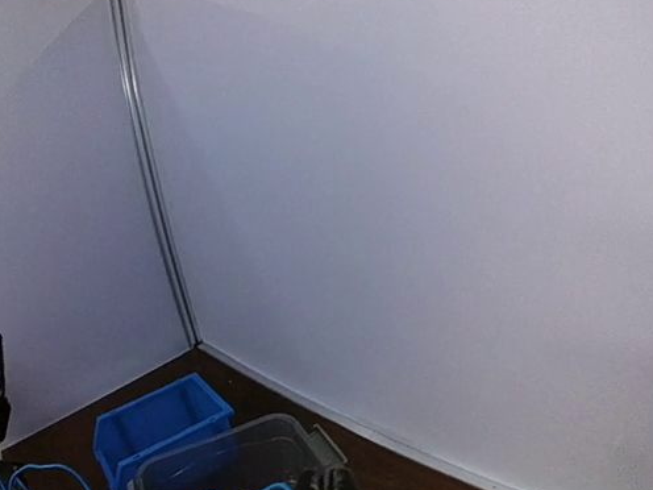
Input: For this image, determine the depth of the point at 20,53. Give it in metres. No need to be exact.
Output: From the lens, the point at 20,53 is about 0.72 m away.
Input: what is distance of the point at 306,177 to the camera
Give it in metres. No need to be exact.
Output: Relative to the camera, the point at 306,177 sits at a depth of 0.66 m.
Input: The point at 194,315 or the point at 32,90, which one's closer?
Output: For the point at 32,90 versus the point at 194,315, closer to the camera is the point at 32,90.
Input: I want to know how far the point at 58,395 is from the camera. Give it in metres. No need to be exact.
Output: The point at 58,395 has a depth from the camera of 0.87 m.
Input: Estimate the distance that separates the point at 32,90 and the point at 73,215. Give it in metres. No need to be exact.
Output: Between the point at 32,90 and the point at 73,215, the distance is 0.29 m.
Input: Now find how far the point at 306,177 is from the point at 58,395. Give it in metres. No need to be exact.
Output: The direct distance between the point at 58,395 and the point at 306,177 works out to 0.77 m.
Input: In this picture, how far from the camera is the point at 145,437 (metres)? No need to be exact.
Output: The camera is separated from the point at 145,437 by 0.72 m.
